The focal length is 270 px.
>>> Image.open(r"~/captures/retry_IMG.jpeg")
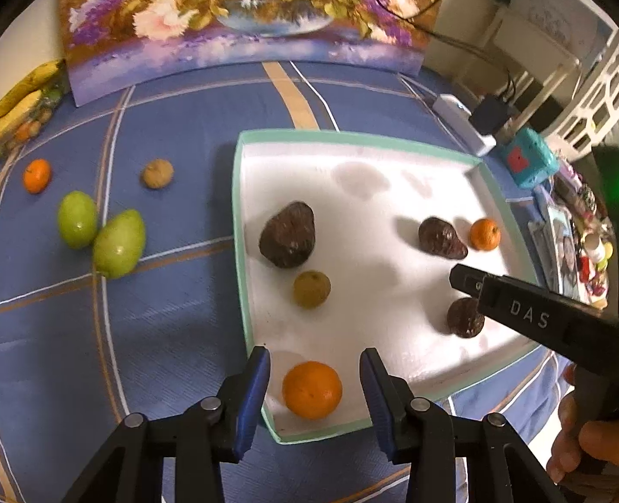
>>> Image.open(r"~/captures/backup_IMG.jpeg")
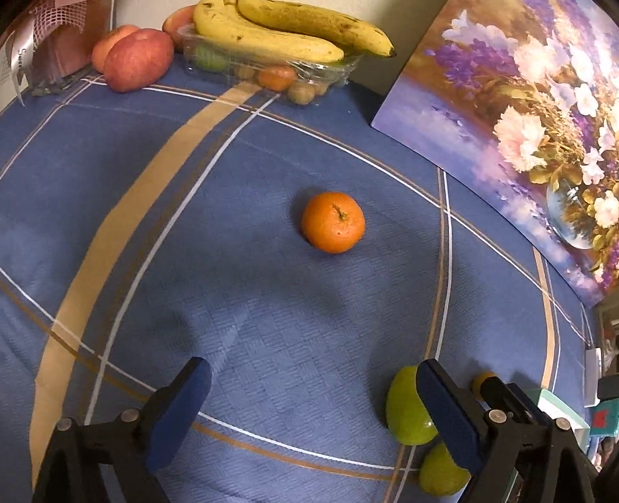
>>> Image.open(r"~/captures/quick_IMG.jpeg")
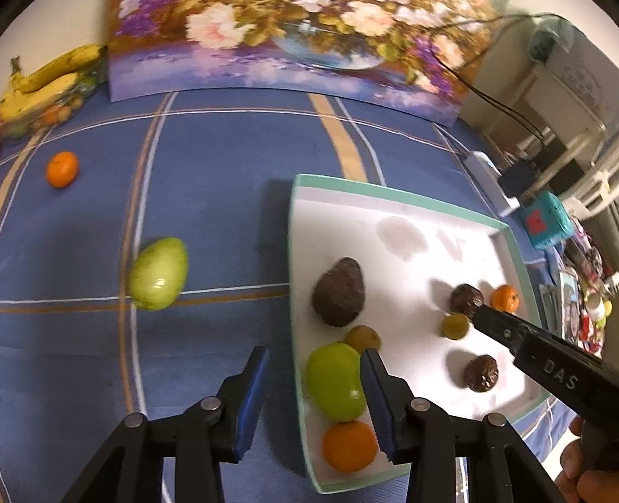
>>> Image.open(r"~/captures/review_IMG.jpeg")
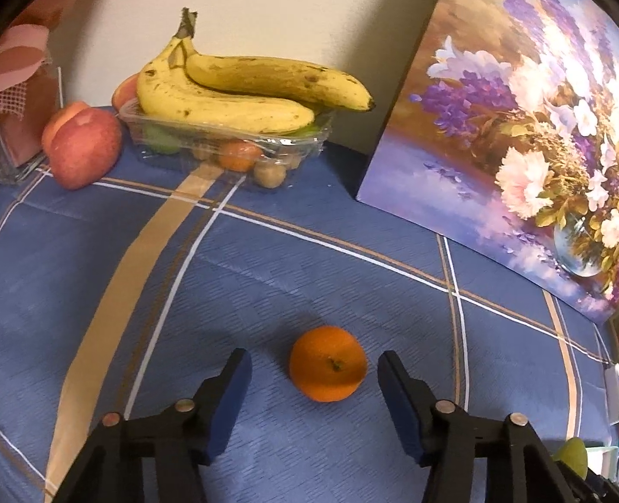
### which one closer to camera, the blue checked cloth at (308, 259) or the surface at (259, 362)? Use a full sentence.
In the depth comparison of the blue checked cloth at (308, 259) and the surface at (259, 362), the closer one is the surface at (259, 362).

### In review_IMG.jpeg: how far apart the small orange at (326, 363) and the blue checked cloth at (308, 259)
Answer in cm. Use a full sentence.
The blue checked cloth at (308, 259) lies at a distance from the small orange at (326, 363) of about 8.2 centimeters.

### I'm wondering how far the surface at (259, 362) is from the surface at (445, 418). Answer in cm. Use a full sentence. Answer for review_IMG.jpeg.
The Euclidean distance from the surface at (445, 418) to the surface at (259, 362) measures 9.8 centimeters.

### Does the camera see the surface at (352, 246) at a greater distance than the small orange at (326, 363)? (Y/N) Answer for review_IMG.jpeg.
Y

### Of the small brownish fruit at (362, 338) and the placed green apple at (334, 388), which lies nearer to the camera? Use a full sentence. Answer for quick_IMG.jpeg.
Between the small brownish fruit at (362, 338) and the placed green apple at (334, 388), the lens is nearest to the placed green apple.

